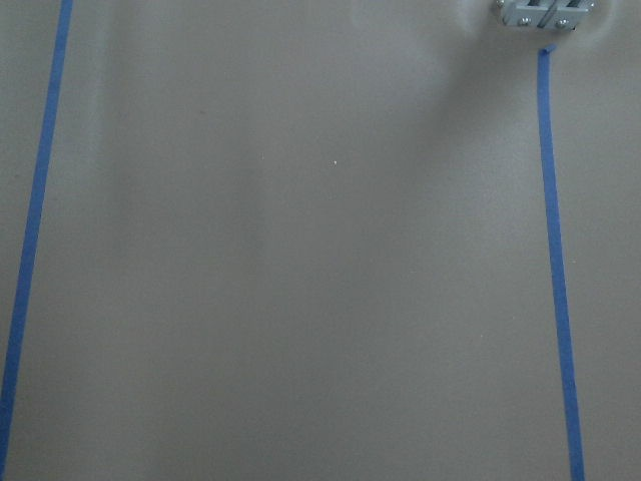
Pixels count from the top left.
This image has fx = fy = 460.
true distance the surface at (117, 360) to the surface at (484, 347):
0.265 m.
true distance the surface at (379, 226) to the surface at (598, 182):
0.179 m.
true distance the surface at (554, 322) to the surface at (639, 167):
0.146 m.
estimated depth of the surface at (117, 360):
0.333 m.
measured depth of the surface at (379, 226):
0.356 m.
